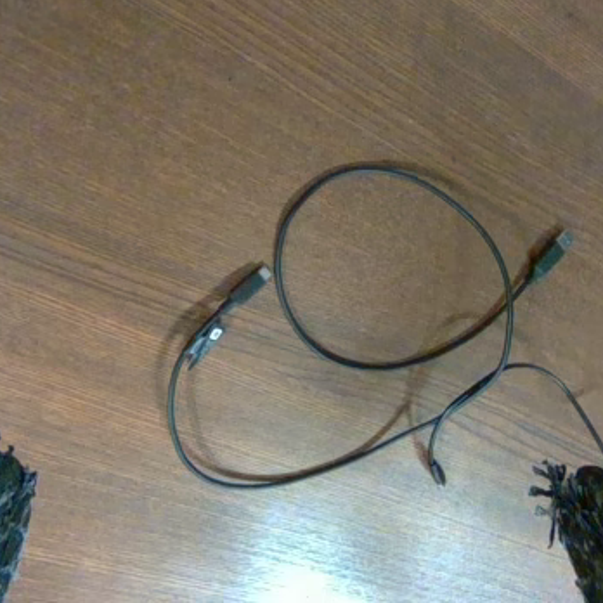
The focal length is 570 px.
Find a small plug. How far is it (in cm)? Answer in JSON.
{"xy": [551, 255], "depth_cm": 42.0}
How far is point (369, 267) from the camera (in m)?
0.39
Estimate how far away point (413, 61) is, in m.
0.37
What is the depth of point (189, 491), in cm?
38.1
